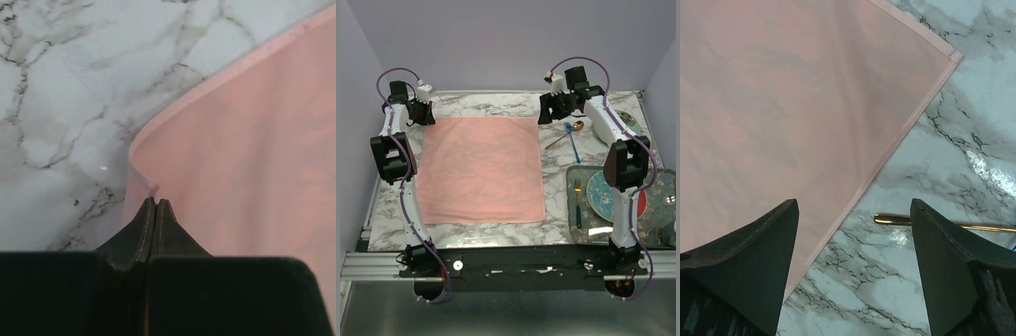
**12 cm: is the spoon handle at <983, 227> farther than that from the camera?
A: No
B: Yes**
B: Yes

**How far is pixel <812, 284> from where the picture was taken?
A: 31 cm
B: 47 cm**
A: 31 cm

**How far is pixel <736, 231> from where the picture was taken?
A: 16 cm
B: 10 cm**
B: 10 cm

